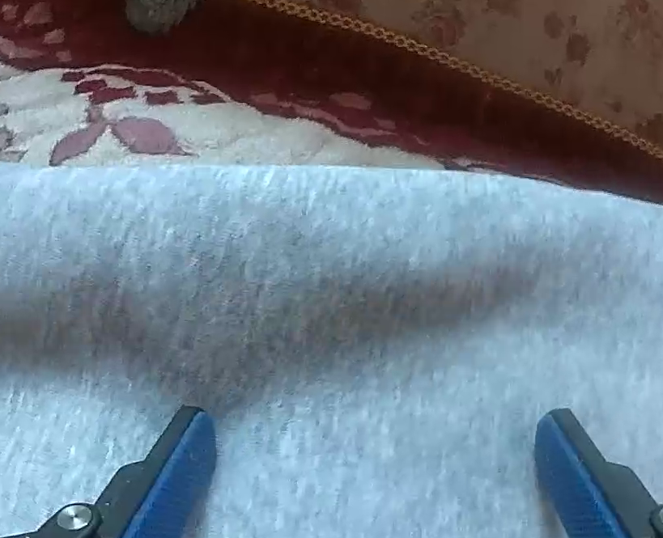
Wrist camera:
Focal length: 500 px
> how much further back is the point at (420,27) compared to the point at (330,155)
2.7 inches
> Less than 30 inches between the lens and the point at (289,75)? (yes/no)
yes
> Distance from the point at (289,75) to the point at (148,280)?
9.4 inches
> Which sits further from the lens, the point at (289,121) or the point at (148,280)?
the point at (289,121)
